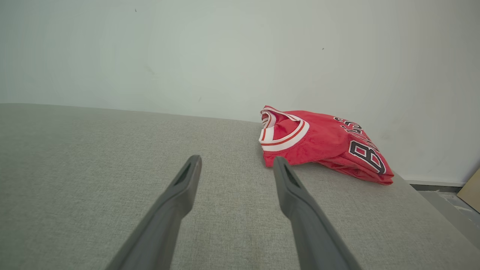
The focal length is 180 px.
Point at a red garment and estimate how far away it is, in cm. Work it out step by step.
Pixel: (304, 136)
Endpoints: (260, 134), (380, 153)
Size in the image = sqrt((380 - 260)^2 + (153 - 134)^2) = 121 px
Real size: about 18.9 cm
Distance from the camera = focal length * real size / size in the image = 180 * 18.9 / 121 = 28.1 cm
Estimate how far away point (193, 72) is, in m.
0.588
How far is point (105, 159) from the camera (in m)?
0.287
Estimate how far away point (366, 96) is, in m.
0.627
